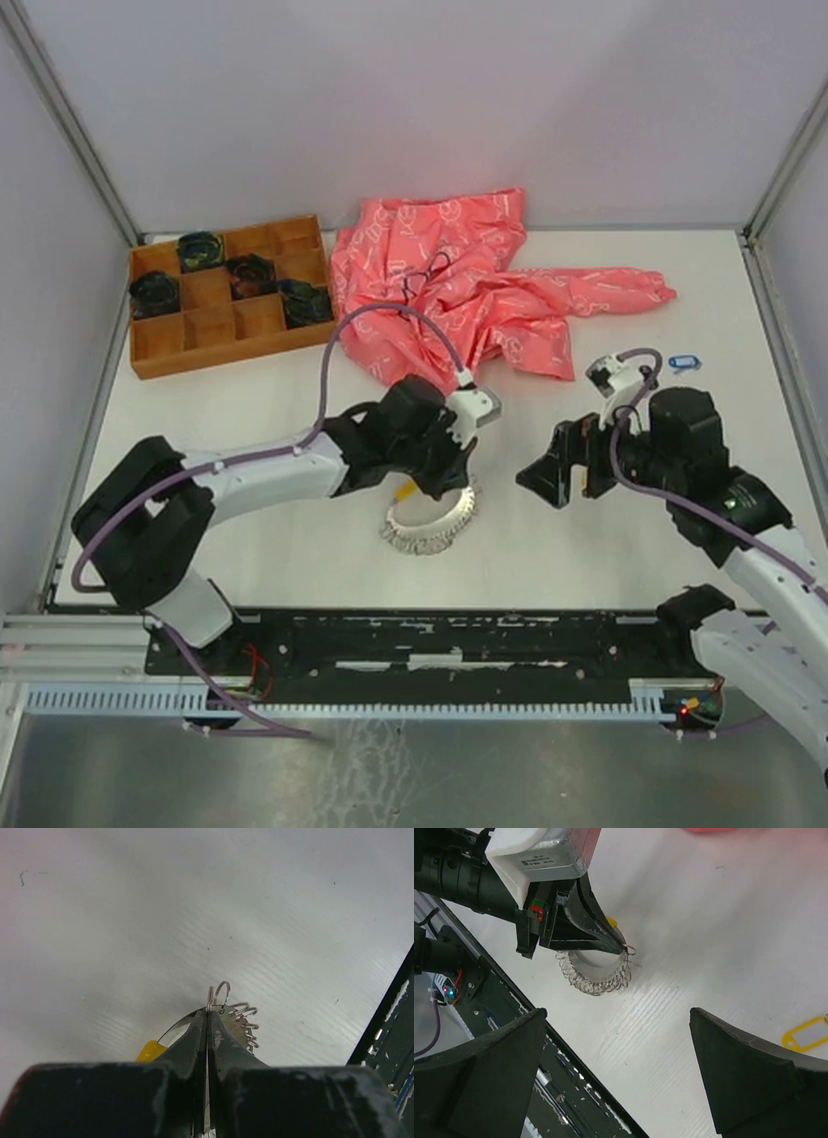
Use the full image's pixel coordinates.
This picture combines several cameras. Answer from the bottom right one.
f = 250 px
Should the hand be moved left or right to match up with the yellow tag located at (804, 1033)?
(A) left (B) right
(B) right
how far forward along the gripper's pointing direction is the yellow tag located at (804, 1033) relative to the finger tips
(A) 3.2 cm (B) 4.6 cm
(A) 3.2 cm
